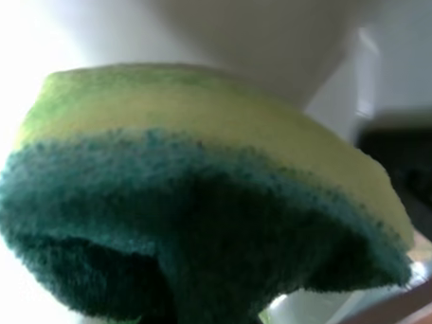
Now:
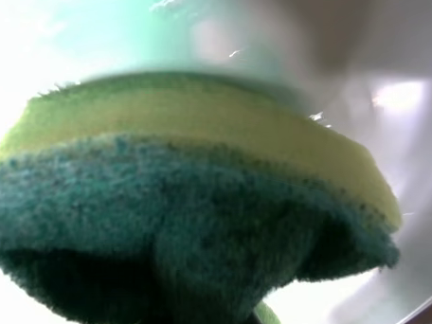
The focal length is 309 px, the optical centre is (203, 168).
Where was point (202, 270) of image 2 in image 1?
moved
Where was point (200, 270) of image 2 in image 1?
moved
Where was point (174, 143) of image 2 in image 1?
moved
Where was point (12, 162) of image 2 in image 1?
moved
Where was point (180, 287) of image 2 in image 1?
on the gripper
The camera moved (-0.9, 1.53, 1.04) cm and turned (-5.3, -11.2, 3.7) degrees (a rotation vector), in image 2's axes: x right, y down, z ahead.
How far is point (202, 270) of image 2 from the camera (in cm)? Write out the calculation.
Match in image 1: it moved, so can't triangulate
Depth by eye: about 7.0 cm
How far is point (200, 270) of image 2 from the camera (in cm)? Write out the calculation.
Match in image 1: it moved, so can't triangulate
Depth by eye: about 7.0 cm
